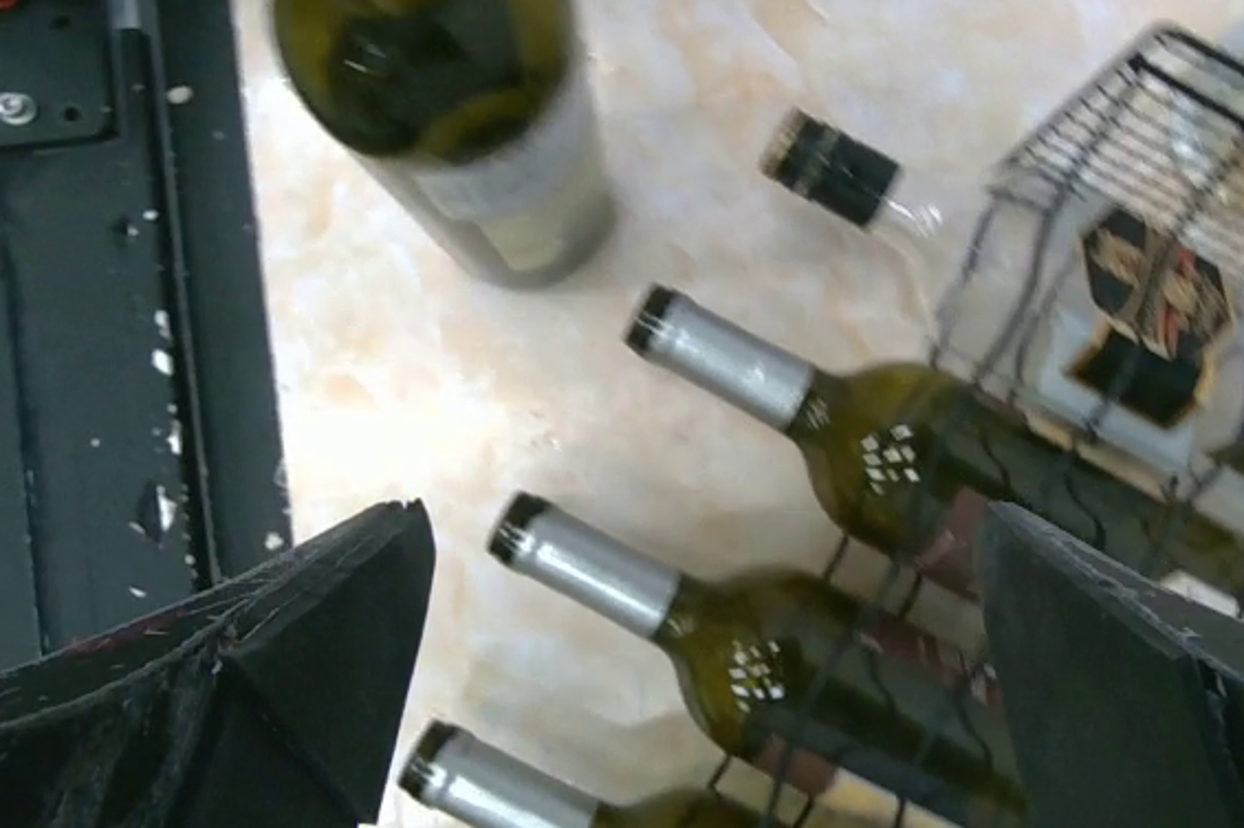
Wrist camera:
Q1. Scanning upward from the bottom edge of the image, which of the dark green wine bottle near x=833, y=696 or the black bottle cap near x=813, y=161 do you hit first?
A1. the dark green wine bottle

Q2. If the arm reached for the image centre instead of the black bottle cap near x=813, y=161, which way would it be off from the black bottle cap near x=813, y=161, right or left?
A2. left

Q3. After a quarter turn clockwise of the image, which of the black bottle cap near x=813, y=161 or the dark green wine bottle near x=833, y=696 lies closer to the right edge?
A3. the black bottle cap

